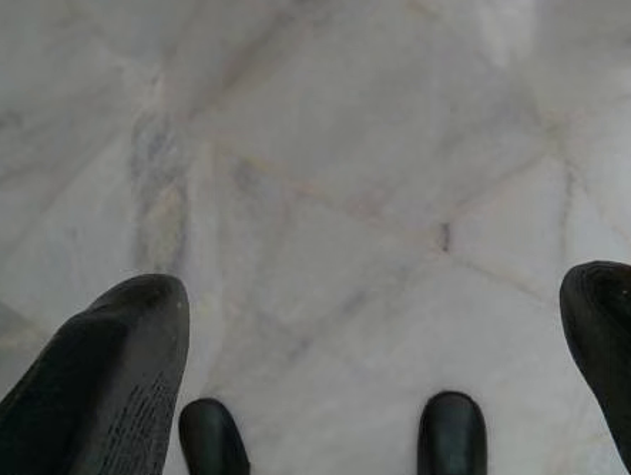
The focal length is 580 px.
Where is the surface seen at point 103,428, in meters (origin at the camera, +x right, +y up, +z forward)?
(-0.023, -0.021, 0.061)

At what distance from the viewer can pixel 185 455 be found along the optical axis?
2.141 feet

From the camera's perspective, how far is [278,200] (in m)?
0.70

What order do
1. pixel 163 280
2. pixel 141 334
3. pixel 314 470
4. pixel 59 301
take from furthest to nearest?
pixel 59 301
pixel 314 470
pixel 163 280
pixel 141 334

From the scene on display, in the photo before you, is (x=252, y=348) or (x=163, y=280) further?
(x=252, y=348)

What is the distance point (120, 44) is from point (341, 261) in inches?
17.67

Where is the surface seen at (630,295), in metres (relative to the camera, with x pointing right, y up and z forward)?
(0.043, -0.008, 0.079)

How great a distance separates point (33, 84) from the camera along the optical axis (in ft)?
2.77

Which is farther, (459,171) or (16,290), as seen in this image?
(16,290)

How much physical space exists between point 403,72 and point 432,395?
0.38m

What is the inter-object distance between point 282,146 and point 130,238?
227 mm

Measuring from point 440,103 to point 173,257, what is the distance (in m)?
0.37

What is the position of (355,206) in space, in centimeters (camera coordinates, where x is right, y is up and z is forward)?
(4.6, 3.5, 68.4)

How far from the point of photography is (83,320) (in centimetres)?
7.5

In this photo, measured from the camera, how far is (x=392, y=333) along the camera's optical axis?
0.65 metres

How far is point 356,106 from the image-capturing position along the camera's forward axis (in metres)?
0.71

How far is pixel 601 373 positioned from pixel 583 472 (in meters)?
0.58

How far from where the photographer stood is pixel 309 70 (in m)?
0.73

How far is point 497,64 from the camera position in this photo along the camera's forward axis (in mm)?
685

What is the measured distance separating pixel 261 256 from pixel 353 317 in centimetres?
13.4

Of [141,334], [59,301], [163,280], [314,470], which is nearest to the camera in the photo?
[141,334]

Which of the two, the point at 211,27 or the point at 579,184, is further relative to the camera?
the point at 211,27

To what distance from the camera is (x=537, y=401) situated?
0.60m
